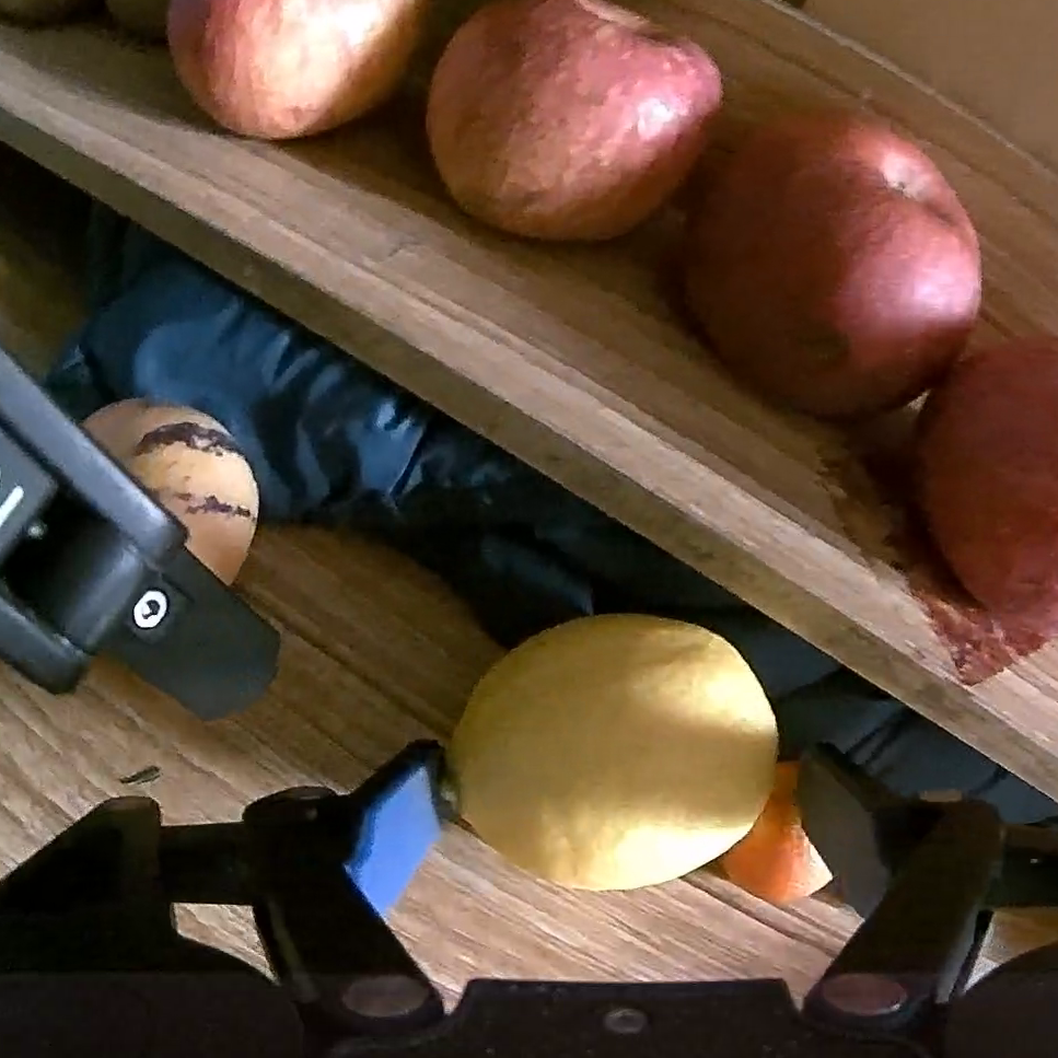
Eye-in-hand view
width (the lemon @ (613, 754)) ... 60 mm
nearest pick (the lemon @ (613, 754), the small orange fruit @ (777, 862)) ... The lemon
